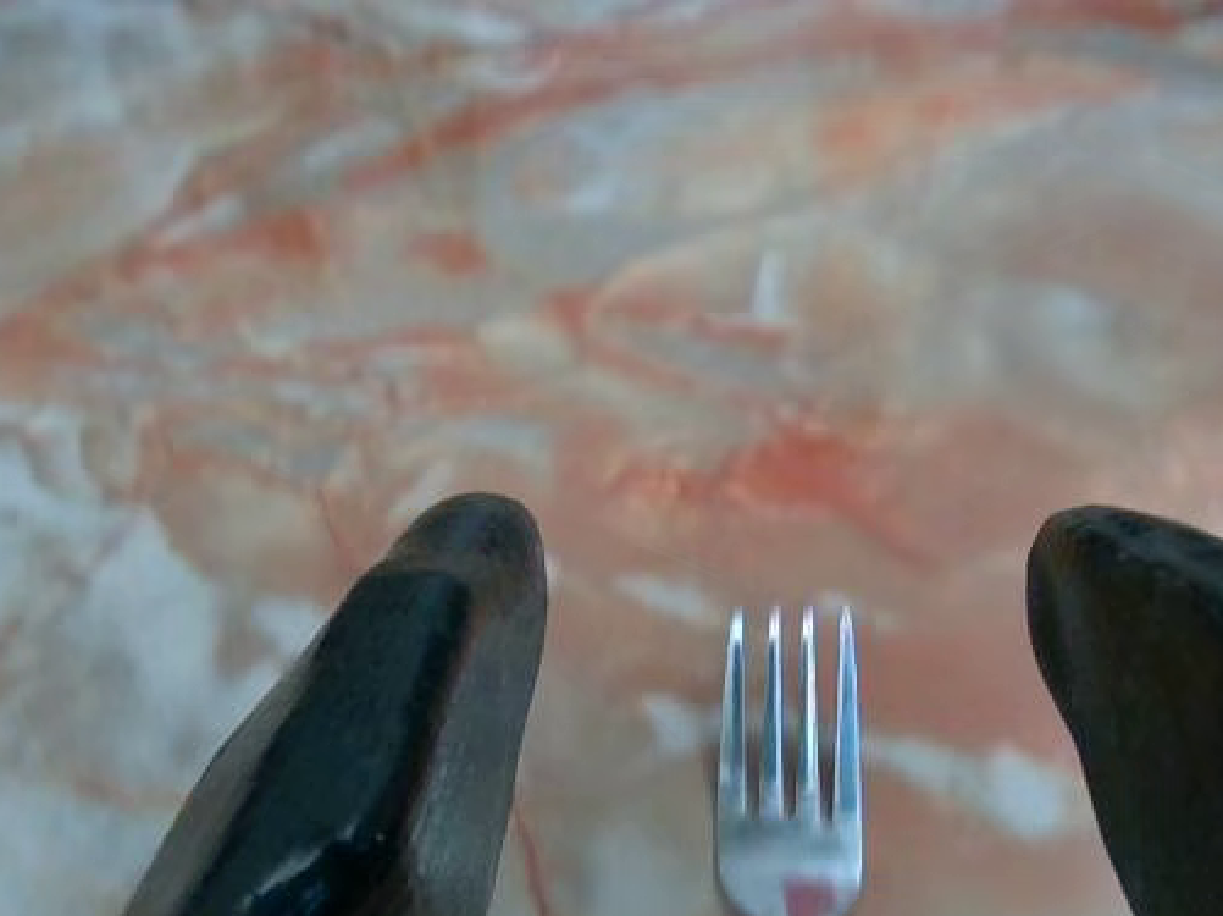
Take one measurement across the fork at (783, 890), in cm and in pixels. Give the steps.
Physical size ~ 1.9 cm
Edge pixels: (723, 890), (858, 890)
Size in pixels = 858 - 723 = 135 px
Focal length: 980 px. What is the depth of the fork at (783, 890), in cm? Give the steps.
Distance from the camera = focal length * physical size / size in pixels = 980 * 1.9 / 135 = 13.8 cm
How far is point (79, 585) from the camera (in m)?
0.20
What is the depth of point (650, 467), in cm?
20.9
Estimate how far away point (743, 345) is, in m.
0.23
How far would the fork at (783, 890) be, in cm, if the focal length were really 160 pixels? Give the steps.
Distance from the camera = focal length * physical size / size in pixels = 160 * 1.9 / 135 = 2.3 cm
